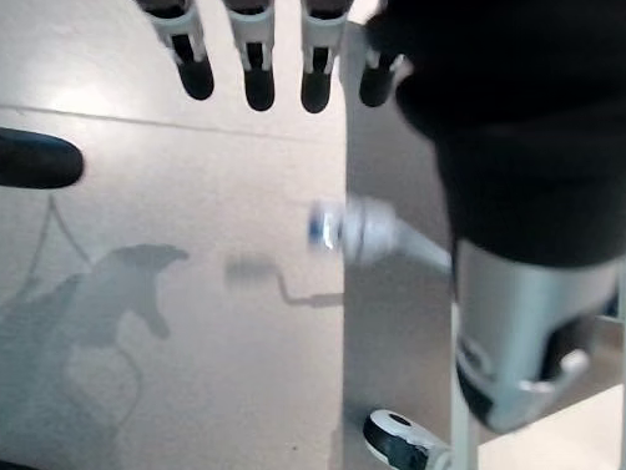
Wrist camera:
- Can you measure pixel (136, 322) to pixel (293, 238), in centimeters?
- 28.1 cm
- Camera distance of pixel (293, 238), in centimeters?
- 68.9 cm
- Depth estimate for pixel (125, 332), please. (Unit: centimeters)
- 55.2 cm
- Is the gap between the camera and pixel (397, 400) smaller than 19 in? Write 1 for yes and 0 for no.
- 0
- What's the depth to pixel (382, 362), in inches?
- 30.8 in
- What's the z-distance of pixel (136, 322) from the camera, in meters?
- 0.559 m
